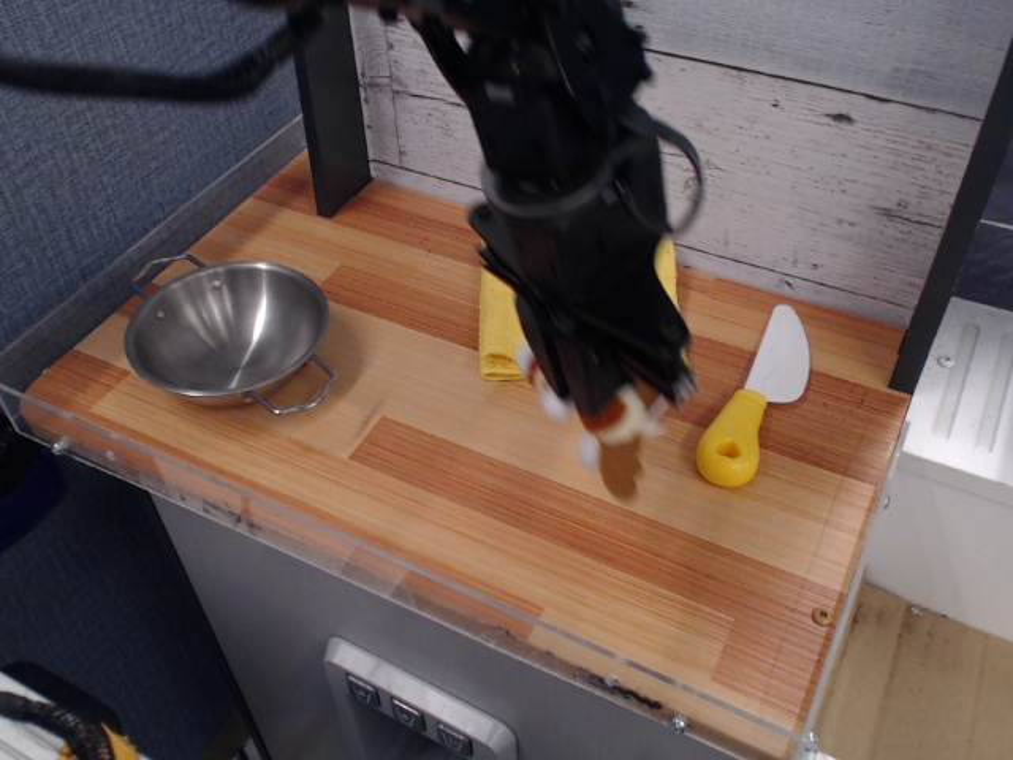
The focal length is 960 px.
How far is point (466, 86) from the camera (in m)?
0.260
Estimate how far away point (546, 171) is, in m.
0.270
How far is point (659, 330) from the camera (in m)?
0.294
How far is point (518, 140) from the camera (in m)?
0.266
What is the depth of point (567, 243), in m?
0.288
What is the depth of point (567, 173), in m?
0.269
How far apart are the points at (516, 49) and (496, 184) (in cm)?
3.9
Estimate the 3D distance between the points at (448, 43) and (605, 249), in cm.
8.0
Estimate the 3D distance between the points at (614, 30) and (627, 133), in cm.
4.0
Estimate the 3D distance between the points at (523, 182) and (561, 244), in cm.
2.2
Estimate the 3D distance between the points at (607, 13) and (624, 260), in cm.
8.7
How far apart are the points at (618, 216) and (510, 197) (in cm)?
3.9
